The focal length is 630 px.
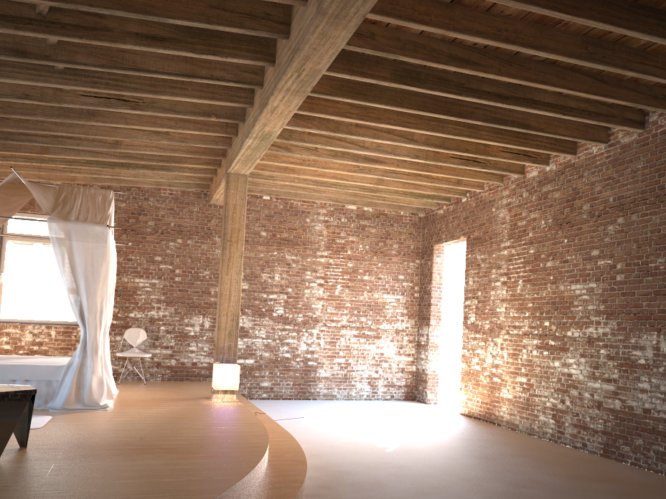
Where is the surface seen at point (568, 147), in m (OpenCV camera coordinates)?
(3.00, -1.31, 8.05)

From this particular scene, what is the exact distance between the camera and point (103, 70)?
6026mm

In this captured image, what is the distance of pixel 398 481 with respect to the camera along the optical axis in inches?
218

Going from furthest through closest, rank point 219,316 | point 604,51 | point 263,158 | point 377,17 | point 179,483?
point 263,158 → point 219,316 → point 604,51 → point 377,17 → point 179,483

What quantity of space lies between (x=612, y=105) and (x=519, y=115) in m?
0.98

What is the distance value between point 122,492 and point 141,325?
290 inches

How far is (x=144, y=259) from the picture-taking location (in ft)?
36.2

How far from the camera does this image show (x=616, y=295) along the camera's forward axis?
7.08 m

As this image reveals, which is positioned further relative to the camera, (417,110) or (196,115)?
(196,115)

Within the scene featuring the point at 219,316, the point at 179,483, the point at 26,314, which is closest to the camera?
the point at 179,483

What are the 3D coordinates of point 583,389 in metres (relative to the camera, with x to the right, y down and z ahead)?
(3.06, 1.70, 7.44)

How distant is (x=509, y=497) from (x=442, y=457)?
5.43 feet

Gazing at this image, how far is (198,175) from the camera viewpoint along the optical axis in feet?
33.6

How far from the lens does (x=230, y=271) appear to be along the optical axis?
8.79 meters

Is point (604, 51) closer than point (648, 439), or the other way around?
point (604, 51)

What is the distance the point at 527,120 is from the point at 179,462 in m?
5.20

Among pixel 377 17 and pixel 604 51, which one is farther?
pixel 604 51

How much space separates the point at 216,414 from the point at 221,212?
505 cm

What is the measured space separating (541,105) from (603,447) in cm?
393

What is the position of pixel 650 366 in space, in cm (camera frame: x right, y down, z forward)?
(337, 124, 647)

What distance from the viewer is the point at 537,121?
23.8 ft

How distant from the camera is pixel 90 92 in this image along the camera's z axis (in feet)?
23.1

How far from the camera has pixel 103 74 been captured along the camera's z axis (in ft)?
21.4
